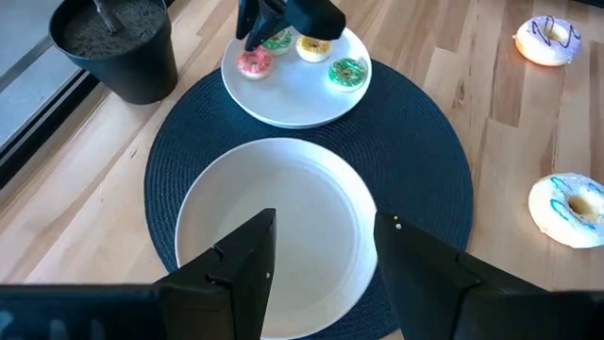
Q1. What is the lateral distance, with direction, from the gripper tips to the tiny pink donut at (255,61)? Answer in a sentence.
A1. Lining my fingers up with the tiny pink donut at (255,61) takes a sideways move of 7.6 centimeters left.

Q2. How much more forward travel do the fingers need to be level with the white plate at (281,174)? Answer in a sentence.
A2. The fingertips would draw even with the white plate at (281,174) after a forward move of 22.9 centimeters.

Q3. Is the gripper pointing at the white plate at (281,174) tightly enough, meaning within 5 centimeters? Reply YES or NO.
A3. NO

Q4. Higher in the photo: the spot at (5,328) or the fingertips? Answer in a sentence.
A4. In the photo, the fingertips appear higher than the spot at (5,328).

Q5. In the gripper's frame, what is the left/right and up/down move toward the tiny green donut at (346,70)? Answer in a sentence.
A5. The alignment correction needed for the tiny green donut at (346,70) in gripper coordinates is 4.5 centimeters right and 4.5 centimeters up.

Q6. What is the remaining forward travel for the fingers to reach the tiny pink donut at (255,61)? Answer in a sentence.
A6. In the pointing direction, the distance still to close between the jaws and the tiny pink donut at (255,61) is 33.2 centimeters.

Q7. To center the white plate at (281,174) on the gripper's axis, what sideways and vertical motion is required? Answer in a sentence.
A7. In the gripper frame, pointing the fingers straight at the white plate at (281,174) calls for a shift of 3.7 centimeters left and 6.5 centimeters down.

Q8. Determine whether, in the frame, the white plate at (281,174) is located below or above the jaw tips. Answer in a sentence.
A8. The white plate at (281,174) appears above the jaw tips in the frame.

